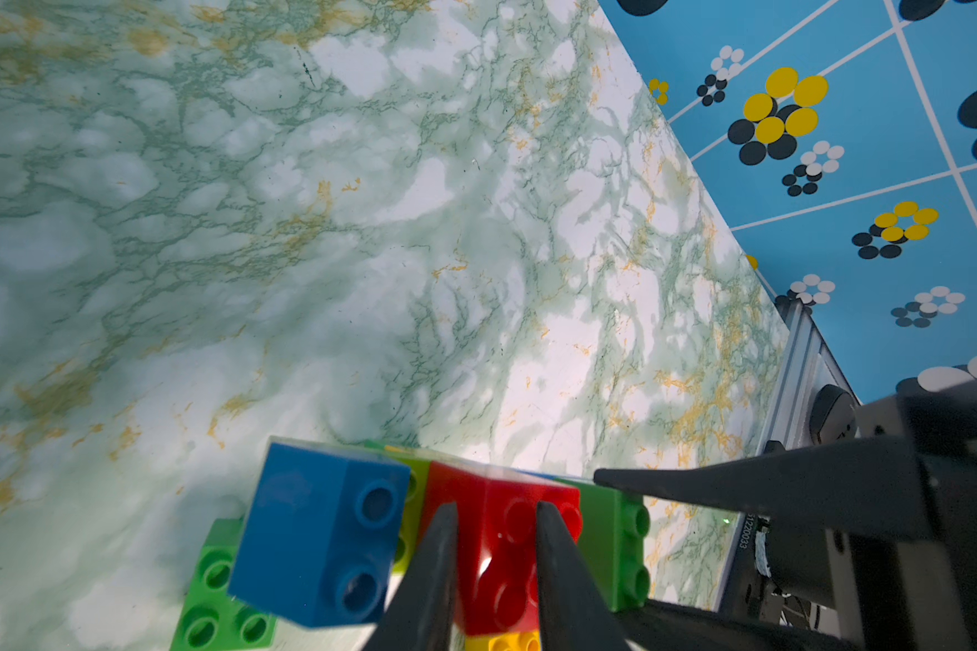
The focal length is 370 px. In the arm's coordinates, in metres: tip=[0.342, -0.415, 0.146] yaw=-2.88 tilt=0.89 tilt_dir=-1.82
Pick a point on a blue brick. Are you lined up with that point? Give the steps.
Blue brick: at (312, 566)
Where the gripper would land if lowered vertically: (487, 524)
Gap right in the image ≈ -0.039 m
Gap up in the image ≈ -0.004 m
Image right, in the arm's axes = (cos(yaw), sin(yaw)) = (cos(-2.88), sin(-2.88)) = (-0.966, -0.259)
Image up, in the arm's axes = (-sin(yaw), cos(yaw)) = (0.259, -0.966)
Move = gap right · image right + gap up · image up = -0.039 · (-0.966, -0.259) + (-0.004) · (0.259, -0.966) = (0.037, 0.014) m
New position = tip + move = (0.342, -0.415) + (0.037, 0.014) = (0.379, -0.401) m
Length of the move = √(0.037² + 0.014²) = 0.040 m
Lined up (within 0.02 m)? 0.040 ≥ 0.02, so no
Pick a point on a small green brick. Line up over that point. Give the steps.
Small green brick: at (613, 512)
Where the gripper would land if lowered vertically: (487, 524)
Gap right in the image ≈ 0.048 m
Gap up in the image ≈ -0.002 m
Image right, in the arm's axes = (cos(yaw), sin(yaw)) = (cos(-2.88), sin(-2.88)) = (-0.966, -0.259)
Image up, in the arm's axes = (-sin(yaw), cos(yaw)) = (0.259, -0.966)
Move = gap right · image right + gap up · image up = 0.048 · (-0.966, -0.259) + (-0.002) · (0.259, -0.966) = (-0.047, -0.011) m
New position = tip + move = (0.342, -0.415) + (-0.047, -0.011) = (0.295, -0.426) m
Length of the move = √((-0.047)² + (-0.011)²) = 0.048 m
Lined up already (within 0.02 m)? 0.048 ≥ 0.02, so no
